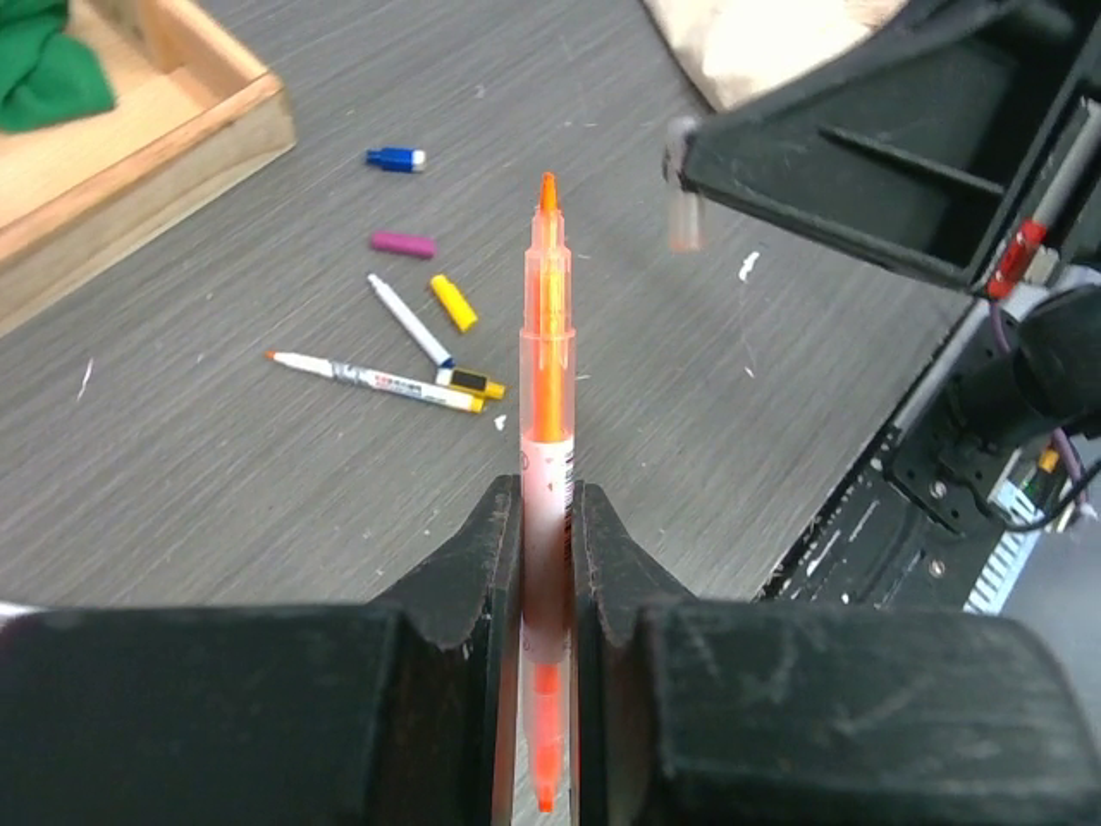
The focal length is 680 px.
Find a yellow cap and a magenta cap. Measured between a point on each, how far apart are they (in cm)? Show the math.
Yellow cap: at (456, 305), depth: about 44.1 cm
Magenta cap: at (387, 241), depth: about 44.8 cm
Offset across the image: about 6.4 cm
Depth offset = 44.8 - 44.1 = 0.7 cm
Distance = sqrt(offset across the image^2 + depth offset^2) = sqrt(6.4^2 + 0.7^2) = 6.4 cm
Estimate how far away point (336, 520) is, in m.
0.386
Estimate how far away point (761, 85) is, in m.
0.527
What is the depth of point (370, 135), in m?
0.485
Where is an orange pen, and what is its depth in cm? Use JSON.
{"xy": [547, 334], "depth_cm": 11.5}
